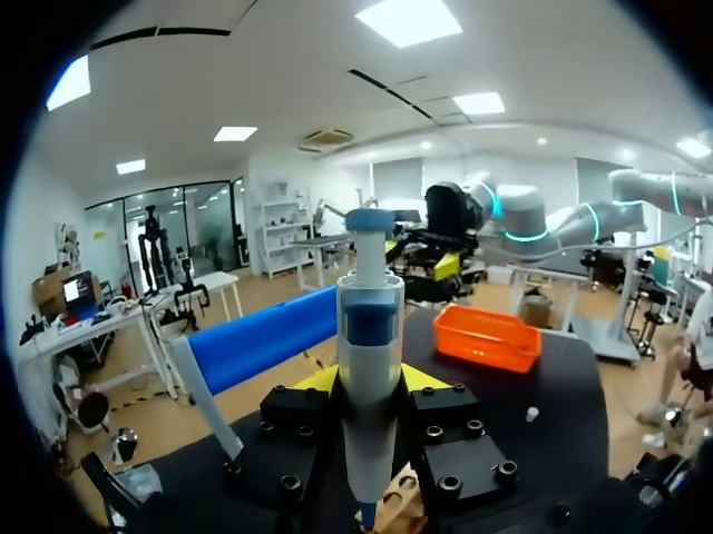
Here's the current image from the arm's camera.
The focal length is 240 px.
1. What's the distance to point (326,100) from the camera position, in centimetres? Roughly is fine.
228cm
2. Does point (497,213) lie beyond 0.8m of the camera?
Nope
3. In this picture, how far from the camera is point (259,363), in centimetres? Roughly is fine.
25cm
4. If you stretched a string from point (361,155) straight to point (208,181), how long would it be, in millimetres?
3762mm
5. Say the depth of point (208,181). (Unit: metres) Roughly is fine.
4.35m
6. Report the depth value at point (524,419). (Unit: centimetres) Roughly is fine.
33cm
